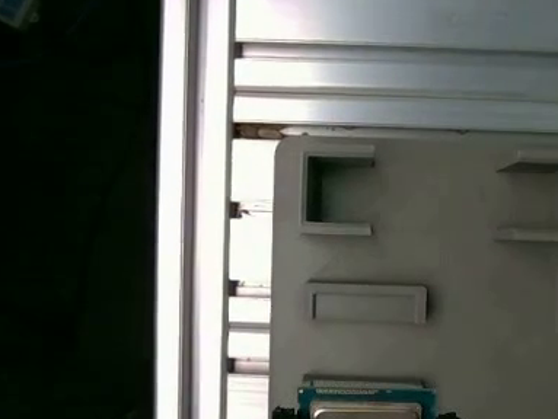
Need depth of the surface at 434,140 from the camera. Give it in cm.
It's 28.0 centimetres away.

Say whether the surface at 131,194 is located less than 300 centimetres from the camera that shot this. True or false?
True

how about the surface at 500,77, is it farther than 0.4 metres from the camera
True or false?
False

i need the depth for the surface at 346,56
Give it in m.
It's about 0.293 metres away.

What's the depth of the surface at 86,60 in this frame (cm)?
I'd estimate 118.8 centimetres.

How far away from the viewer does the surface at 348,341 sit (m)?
The depth is 0.280 metres.

